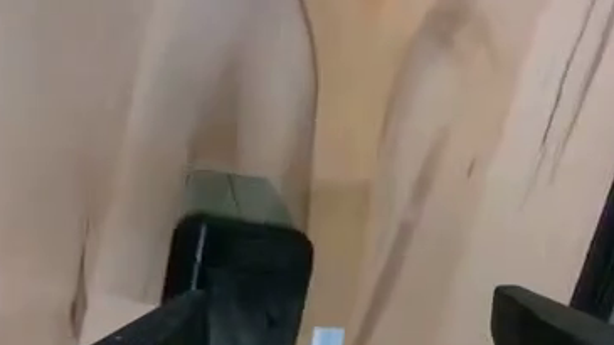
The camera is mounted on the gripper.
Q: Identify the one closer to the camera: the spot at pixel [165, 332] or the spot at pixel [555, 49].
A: spot at pixel [165, 332]
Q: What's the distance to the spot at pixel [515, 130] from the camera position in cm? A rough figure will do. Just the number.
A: 21
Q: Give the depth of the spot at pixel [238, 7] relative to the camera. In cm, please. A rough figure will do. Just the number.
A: 19
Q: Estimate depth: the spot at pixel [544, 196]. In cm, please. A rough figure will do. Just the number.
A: 22
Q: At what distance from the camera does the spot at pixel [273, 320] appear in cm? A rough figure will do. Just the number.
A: 12
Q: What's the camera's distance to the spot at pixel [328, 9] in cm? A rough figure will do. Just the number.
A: 19
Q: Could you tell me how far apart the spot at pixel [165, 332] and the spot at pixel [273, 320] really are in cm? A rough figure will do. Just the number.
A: 4
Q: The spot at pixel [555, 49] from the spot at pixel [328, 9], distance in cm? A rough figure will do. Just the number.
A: 9
